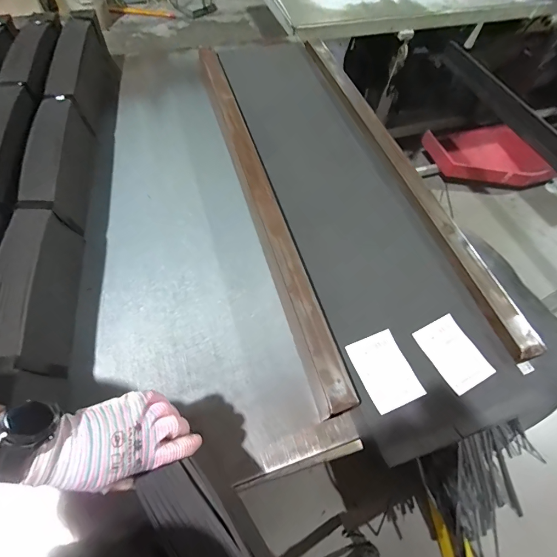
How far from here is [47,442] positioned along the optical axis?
295 millimetres

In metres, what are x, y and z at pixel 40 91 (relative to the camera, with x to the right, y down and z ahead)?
(-0.489, -0.385, 0.695)

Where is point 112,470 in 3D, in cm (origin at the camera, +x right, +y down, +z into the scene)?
(-15.4, 17.8, 31.4)

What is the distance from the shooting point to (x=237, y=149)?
2.363 feet

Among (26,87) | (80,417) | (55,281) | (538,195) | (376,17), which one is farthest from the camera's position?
(538,195)

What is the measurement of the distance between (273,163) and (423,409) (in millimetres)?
621

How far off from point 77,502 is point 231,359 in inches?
10.42

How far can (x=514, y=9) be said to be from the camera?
1.29 m

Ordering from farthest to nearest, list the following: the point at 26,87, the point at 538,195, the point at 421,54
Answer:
the point at 538,195, the point at 421,54, the point at 26,87

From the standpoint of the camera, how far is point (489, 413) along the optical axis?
46.4 cm

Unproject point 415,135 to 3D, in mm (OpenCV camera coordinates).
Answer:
(814, -853, 2011)

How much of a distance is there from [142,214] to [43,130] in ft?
0.74

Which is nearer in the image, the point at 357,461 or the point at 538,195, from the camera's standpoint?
the point at 357,461

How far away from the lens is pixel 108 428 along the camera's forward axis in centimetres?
32.6

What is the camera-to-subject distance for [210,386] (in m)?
0.52

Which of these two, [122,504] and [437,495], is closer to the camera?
[122,504]

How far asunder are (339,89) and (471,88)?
52.30 inches

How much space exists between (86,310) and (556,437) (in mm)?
2073

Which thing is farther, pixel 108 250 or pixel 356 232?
pixel 356 232

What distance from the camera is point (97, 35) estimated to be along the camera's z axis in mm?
879

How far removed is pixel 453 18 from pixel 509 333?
1.30m

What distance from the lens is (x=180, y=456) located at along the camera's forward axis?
14.19 inches

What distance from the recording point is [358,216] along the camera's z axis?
70.6 cm
